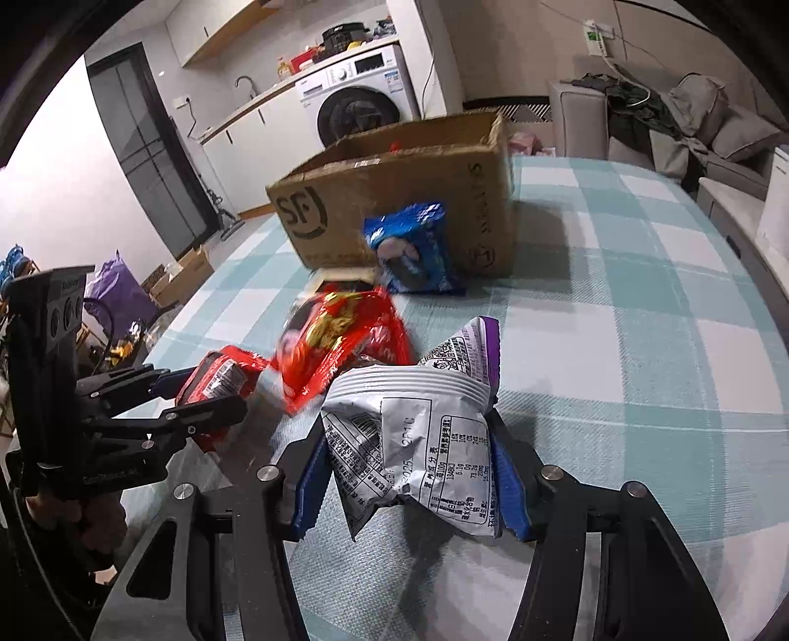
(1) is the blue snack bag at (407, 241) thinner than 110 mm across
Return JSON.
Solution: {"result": true}
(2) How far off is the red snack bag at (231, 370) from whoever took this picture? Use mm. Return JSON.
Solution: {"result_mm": 177}
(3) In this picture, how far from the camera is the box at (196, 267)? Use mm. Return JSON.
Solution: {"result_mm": 1171}
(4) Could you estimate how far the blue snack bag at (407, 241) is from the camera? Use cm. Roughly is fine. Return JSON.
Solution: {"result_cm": 20}
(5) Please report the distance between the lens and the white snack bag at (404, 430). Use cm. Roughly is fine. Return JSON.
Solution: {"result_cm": 9}
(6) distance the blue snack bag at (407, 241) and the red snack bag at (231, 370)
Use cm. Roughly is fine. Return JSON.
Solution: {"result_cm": 15}
